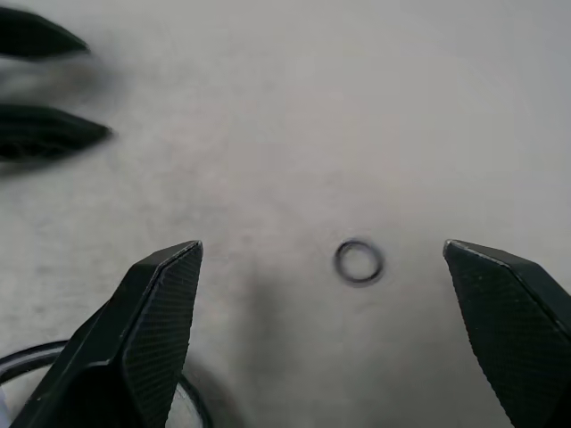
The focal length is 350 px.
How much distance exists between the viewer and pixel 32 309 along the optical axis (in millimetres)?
128

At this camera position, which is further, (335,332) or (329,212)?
(329,212)

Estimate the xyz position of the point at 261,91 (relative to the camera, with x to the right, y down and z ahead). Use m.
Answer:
(-0.011, -0.069, 0.197)

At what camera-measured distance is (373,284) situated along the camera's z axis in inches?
5.38

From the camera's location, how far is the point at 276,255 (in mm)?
144

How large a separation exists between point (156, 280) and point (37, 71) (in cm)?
20.8

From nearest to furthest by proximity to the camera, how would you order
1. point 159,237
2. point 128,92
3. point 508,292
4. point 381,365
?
point 508,292
point 381,365
point 159,237
point 128,92

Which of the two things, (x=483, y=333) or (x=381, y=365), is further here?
(x=381, y=365)

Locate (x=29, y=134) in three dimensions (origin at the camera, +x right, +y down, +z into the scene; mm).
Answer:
(-111, -36, 155)

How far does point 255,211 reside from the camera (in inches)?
6.11

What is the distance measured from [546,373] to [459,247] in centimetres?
3.7

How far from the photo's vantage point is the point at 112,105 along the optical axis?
0.194 meters

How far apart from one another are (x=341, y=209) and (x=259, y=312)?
0.058 metres

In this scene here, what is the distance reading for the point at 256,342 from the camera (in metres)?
0.124

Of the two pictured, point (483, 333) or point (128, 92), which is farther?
point (128, 92)

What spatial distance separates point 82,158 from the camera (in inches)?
6.77

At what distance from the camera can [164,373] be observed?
0.231 feet

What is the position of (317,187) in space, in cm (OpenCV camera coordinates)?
(1.6, -1.3, 16.3)

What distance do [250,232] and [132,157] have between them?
0.242 ft

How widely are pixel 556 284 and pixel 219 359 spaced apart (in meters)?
0.097

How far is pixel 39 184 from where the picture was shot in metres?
0.163

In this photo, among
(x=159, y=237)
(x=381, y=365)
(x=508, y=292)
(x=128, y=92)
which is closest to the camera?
(x=508, y=292)

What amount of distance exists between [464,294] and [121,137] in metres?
0.168
